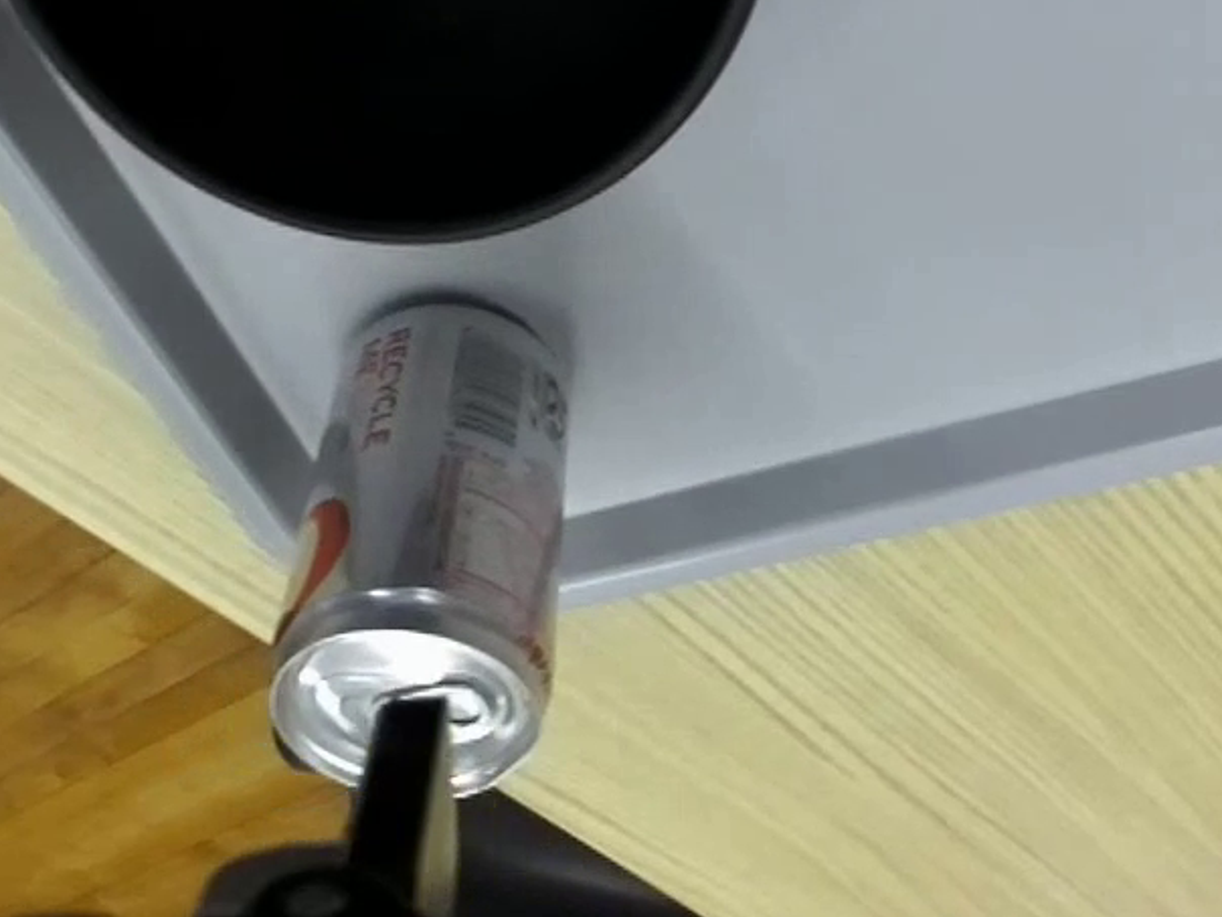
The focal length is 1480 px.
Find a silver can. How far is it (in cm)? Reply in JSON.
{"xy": [456, 454], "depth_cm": 30.6}
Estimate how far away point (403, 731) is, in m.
0.15
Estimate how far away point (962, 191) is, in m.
0.32
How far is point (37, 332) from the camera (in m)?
0.36
